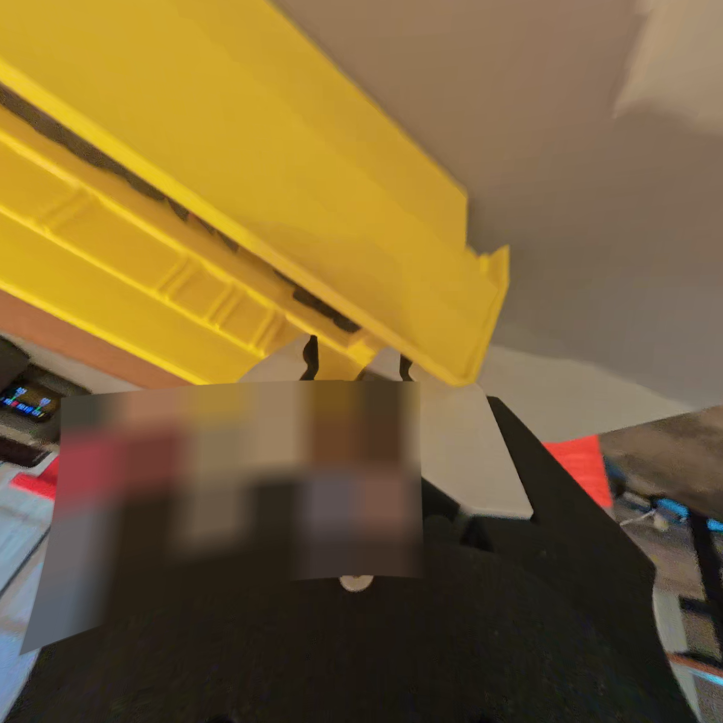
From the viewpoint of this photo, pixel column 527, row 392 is 236 mm away.
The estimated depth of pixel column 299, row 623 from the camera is 43 mm.
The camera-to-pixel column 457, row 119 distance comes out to 114 mm.
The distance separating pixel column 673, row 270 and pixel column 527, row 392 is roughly 122 mm.
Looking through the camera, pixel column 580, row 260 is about 142 mm away.
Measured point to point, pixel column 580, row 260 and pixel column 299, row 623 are 171 mm apart.
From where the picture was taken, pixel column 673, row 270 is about 133 mm away.
